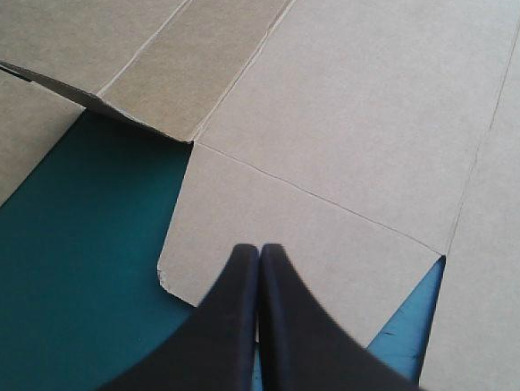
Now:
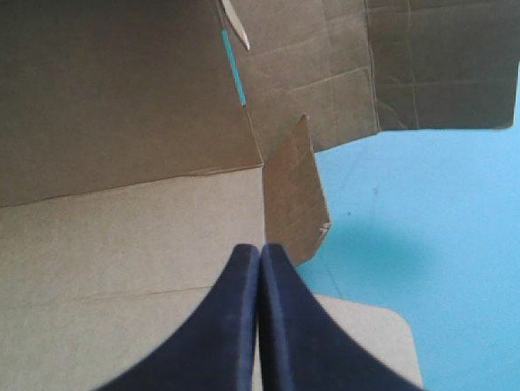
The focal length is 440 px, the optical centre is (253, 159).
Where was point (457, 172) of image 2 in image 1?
out of view
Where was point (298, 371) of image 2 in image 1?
on the gripper
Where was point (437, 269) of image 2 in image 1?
out of view
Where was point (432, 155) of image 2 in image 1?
out of view
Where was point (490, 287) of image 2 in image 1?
out of view
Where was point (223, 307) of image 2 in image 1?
on the gripper
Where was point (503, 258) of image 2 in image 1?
out of view
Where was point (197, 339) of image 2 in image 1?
on the gripper
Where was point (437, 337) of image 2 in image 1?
out of view
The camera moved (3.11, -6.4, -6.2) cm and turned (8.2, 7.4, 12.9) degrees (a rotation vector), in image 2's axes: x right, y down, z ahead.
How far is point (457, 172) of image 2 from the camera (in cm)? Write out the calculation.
Match in image 1: out of view, so can't triangulate
Depth ≈ 42.8 cm
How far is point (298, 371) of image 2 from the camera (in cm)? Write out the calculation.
Match in image 1: it moves with the camera, so can't triangulate
Depth ≈ 6.5 cm
